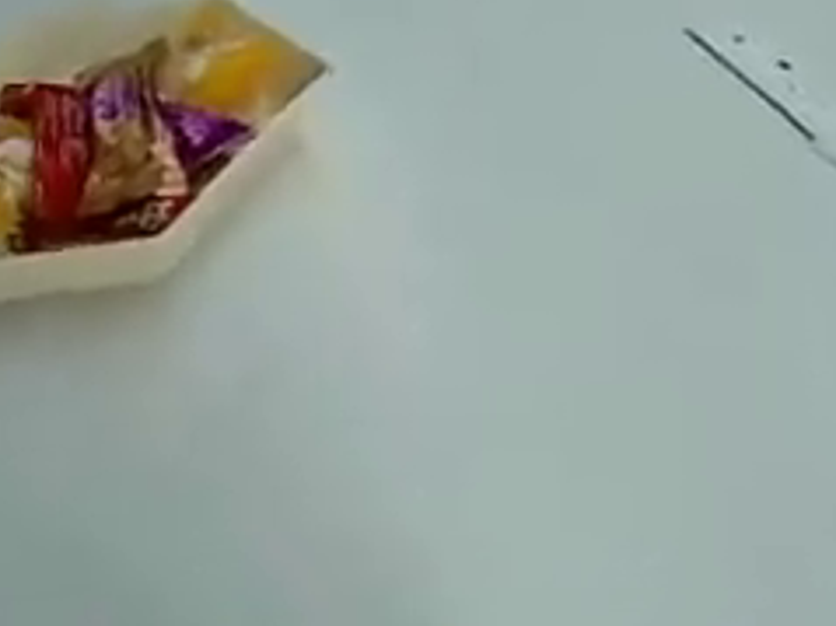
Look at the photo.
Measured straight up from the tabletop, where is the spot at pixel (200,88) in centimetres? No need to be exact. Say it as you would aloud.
two centimetres
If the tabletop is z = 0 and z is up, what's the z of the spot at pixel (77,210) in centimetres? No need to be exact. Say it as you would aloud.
two centimetres
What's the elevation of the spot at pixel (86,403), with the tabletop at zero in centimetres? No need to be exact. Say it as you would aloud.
zero centimetres
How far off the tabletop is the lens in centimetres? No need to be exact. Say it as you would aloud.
eighteen centimetres
